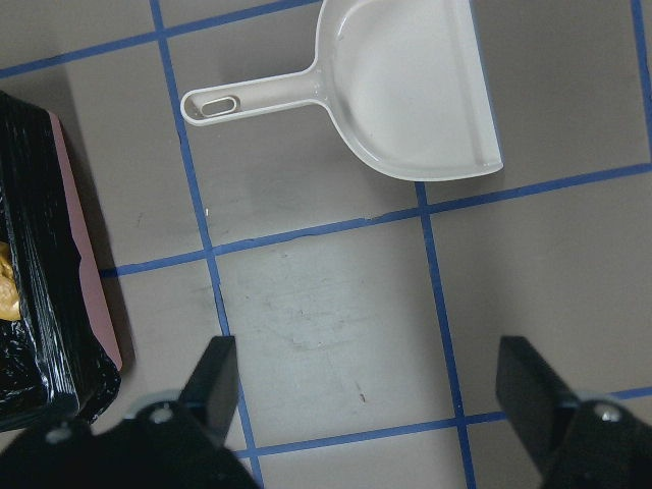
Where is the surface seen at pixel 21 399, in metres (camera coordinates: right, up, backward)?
(-0.307, -0.156, -0.466)

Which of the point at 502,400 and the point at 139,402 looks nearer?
the point at 502,400

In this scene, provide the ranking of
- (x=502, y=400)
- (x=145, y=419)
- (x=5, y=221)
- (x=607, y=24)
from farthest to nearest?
(x=607, y=24)
(x=5, y=221)
(x=502, y=400)
(x=145, y=419)

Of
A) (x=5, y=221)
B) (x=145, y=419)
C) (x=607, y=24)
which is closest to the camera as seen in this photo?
(x=145, y=419)

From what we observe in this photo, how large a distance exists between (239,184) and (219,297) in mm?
127

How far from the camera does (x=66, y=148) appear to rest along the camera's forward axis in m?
0.534

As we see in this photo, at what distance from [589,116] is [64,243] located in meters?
0.550

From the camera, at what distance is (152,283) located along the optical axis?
52.9 centimetres

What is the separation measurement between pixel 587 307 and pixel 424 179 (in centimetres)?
22.3

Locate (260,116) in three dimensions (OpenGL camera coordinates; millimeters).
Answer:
(-78, 140, -521)

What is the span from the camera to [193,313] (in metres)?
0.526

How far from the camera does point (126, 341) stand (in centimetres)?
53.2

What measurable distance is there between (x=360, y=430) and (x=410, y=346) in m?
0.107

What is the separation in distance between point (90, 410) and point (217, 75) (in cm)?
37.7

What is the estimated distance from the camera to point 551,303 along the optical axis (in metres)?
0.496

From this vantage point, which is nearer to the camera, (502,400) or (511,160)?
(502,400)

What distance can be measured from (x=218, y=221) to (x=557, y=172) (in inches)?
14.45

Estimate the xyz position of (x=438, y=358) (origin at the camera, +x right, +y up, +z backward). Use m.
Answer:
(0.116, -0.123, -0.506)

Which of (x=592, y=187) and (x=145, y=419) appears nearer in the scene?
(x=145, y=419)

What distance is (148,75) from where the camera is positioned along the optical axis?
0.528 metres

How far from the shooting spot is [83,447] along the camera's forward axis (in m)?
0.092

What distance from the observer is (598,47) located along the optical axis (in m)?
0.489

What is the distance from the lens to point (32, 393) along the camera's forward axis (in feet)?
1.527
